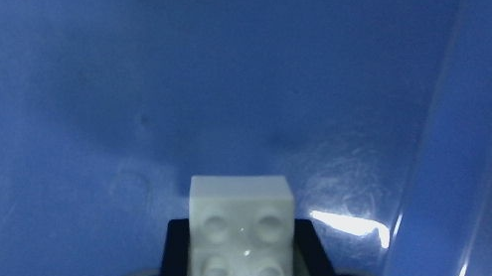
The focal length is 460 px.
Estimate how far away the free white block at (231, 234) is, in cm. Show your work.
Actual size ≈ 3.1 cm
Edges: (190, 234), (292, 234)
Size in the image = 292 - 190 = 102 px
Depth = focal length · actual size / size in the image = 460 · 3.1 / 102 = 14.0 cm
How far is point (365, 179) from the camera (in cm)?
18.8
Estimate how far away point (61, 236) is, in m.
0.197
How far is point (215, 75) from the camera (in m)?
0.185
